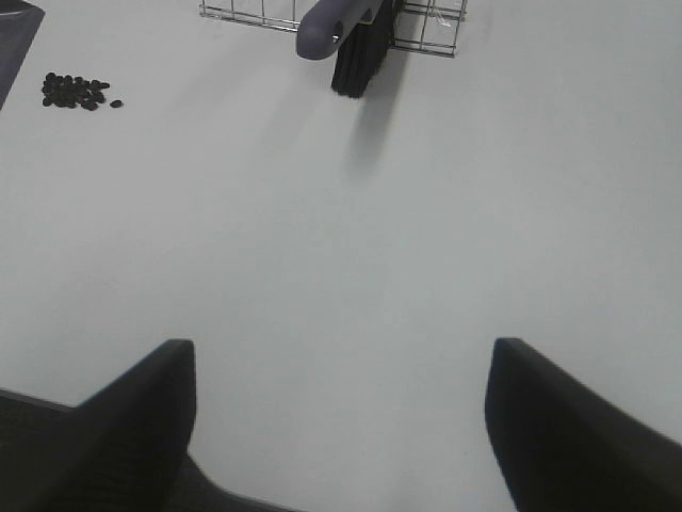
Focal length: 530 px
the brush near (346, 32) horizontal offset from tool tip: 1.1 centimeters to the right
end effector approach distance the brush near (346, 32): 32.2 centimeters
